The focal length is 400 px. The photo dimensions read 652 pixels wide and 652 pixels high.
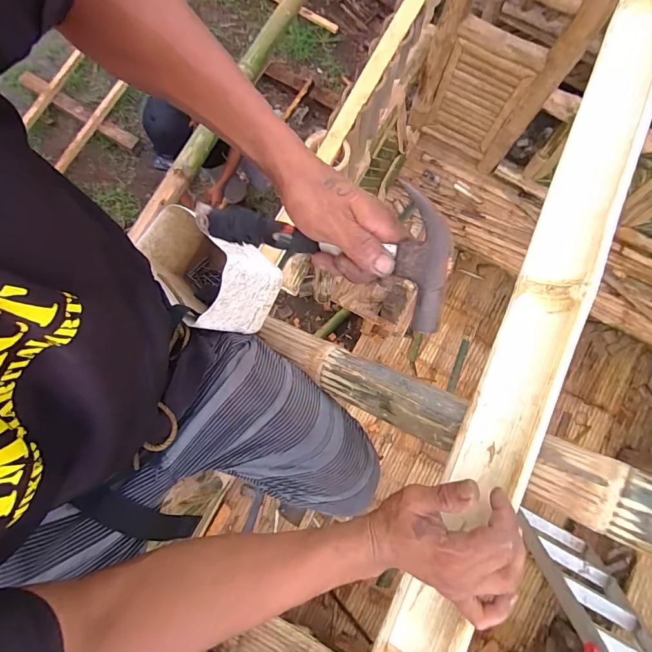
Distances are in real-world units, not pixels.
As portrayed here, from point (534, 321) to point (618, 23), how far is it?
426 mm

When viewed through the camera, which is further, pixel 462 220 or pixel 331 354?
pixel 462 220

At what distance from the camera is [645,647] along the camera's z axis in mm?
1668

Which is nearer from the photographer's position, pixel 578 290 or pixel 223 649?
pixel 578 290

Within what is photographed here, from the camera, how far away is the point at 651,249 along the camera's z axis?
7.176 feet

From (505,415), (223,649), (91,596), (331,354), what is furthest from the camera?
(223,649)

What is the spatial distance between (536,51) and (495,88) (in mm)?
246

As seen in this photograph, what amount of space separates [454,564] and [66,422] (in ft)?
1.024

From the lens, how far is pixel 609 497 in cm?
34.9

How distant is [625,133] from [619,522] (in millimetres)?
409

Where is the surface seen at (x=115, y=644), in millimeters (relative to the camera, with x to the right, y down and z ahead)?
(-151, 229, 291)

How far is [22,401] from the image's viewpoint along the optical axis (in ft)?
0.874

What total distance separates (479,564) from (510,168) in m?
2.388

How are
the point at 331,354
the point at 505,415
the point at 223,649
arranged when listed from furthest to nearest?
1. the point at 223,649
2. the point at 331,354
3. the point at 505,415

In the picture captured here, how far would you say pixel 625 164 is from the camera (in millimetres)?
441

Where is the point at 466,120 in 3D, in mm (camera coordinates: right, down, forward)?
(712, -1045, 2055)

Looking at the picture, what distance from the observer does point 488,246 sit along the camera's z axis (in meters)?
2.247

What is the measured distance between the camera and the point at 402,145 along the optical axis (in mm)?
2154

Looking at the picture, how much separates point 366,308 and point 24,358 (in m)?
1.982

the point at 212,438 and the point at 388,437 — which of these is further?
the point at 388,437

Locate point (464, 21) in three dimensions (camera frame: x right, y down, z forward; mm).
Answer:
(552, -1210, 1609)

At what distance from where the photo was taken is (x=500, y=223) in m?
2.316

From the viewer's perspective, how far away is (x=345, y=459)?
540 millimetres
